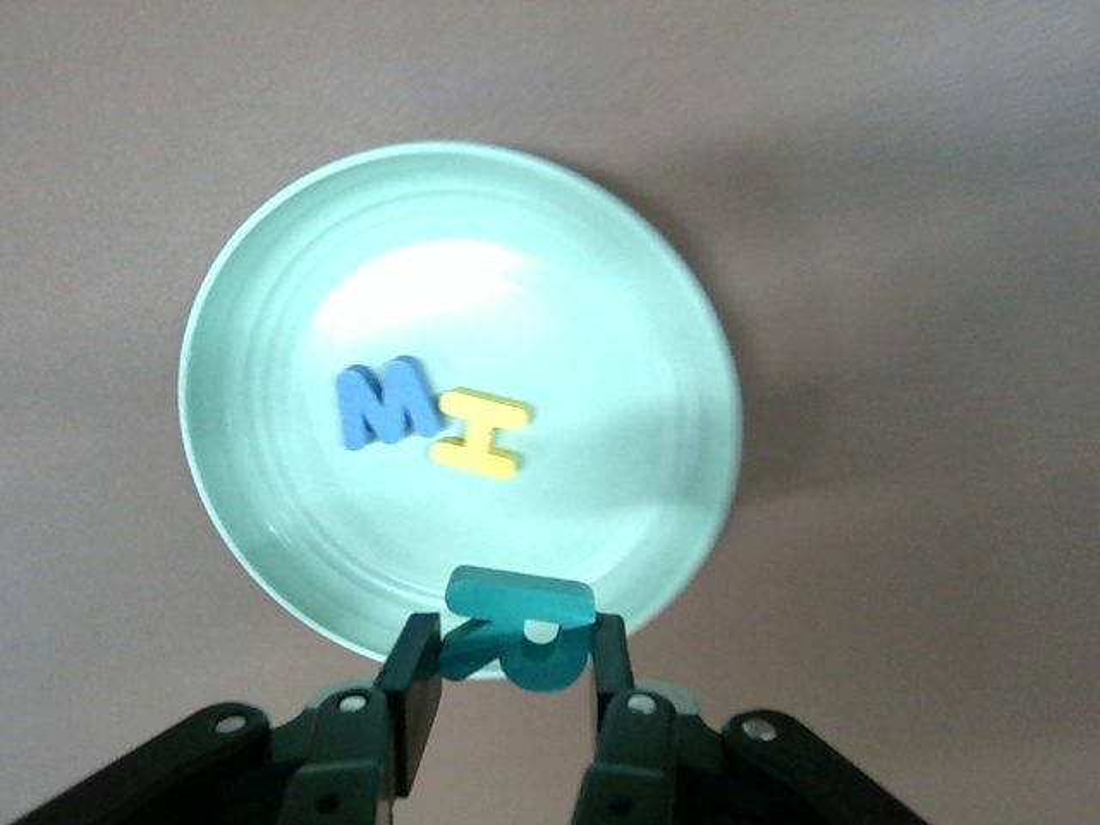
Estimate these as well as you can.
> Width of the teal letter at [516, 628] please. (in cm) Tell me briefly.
Side to side, the width of the teal letter at [516, 628] is about 2.8cm.
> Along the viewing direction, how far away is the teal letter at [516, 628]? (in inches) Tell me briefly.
Relative to the camera, the teal letter at [516, 628] sits at a depth of 5.6in.
